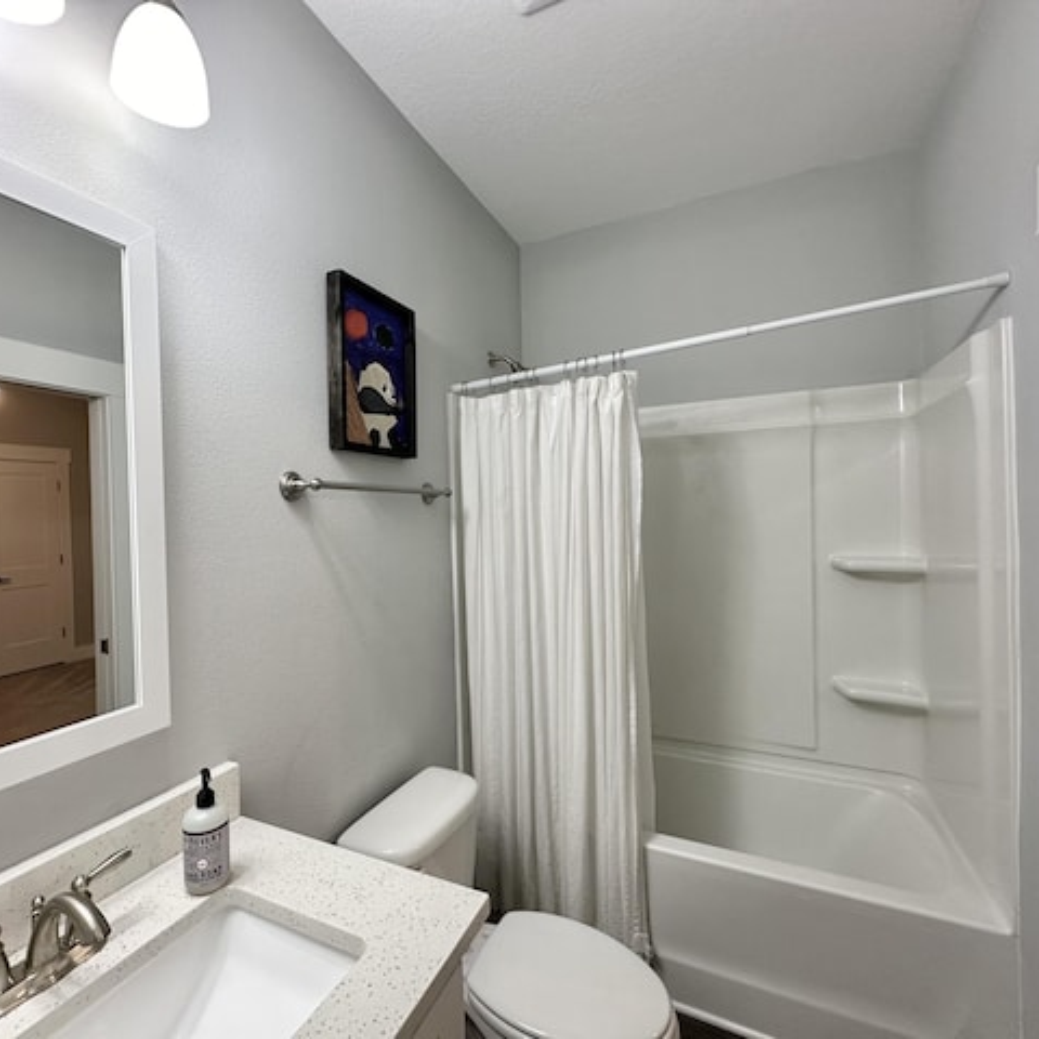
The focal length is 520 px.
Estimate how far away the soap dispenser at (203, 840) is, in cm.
79.0
